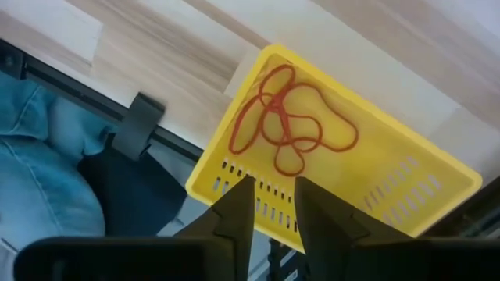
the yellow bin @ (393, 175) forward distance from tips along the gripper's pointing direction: 9.0 cm
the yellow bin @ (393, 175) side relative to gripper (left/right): right
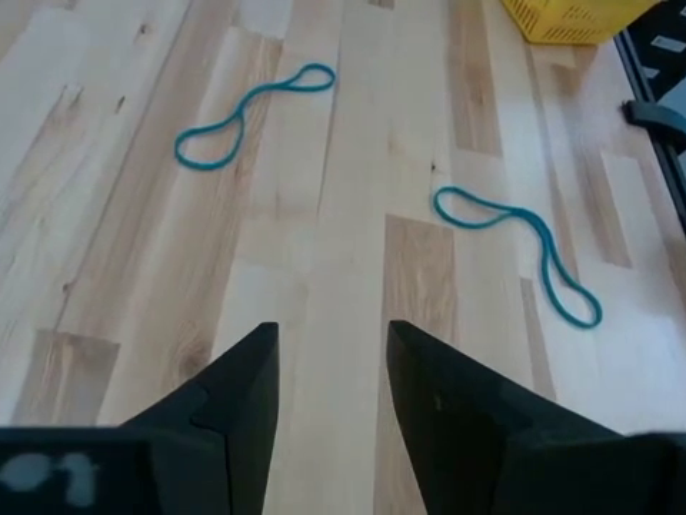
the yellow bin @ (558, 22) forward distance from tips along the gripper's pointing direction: 35.4 cm
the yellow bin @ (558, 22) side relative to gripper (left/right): right
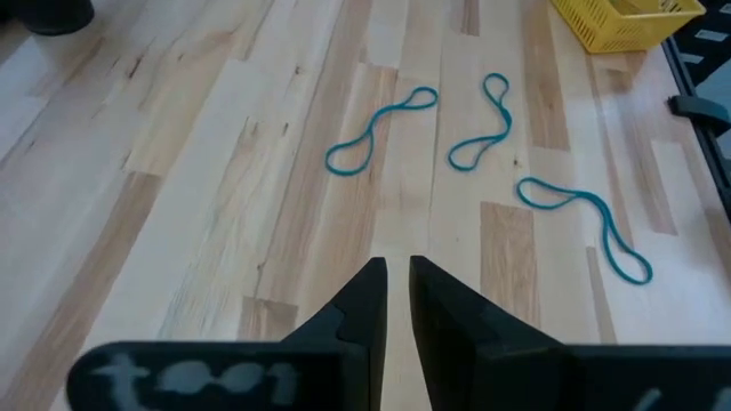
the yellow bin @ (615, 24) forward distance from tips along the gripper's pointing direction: 34.1 cm
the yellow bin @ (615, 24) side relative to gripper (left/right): right
